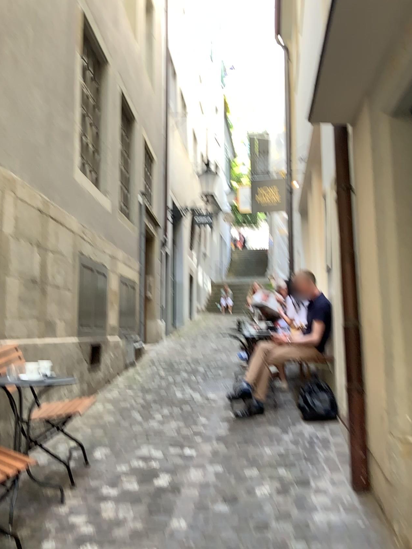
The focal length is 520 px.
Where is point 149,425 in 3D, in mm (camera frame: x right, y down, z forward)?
(-517, 1376, 4710)

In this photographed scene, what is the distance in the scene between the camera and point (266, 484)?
3300 millimetres

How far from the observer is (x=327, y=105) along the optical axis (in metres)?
2.99

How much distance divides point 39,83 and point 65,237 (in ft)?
4.52

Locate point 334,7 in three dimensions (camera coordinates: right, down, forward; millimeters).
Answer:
(521, -1077, 2131)

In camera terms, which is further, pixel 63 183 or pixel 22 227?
pixel 63 183

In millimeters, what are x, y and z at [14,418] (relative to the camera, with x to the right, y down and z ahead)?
(-1094, 823, 2948)

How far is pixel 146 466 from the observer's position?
3668mm

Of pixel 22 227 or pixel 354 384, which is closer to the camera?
pixel 354 384

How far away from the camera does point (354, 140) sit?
3199 millimetres

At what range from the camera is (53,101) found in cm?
462

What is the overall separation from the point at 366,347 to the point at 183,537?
58.4 inches

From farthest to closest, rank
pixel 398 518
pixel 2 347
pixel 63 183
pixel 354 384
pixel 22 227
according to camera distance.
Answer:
1. pixel 63 183
2. pixel 22 227
3. pixel 354 384
4. pixel 2 347
5. pixel 398 518

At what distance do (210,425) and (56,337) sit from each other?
161 centimetres

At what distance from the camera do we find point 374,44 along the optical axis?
7.79ft

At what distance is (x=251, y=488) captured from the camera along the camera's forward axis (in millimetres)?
3244

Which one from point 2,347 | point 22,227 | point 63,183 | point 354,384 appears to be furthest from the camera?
point 63,183

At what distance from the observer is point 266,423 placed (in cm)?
472

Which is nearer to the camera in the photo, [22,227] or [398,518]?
[398,518]

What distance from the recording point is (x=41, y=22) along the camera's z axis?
14.0 ft

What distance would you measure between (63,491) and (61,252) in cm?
229

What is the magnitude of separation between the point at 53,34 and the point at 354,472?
4.21m

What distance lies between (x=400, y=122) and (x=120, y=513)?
8.38 ft
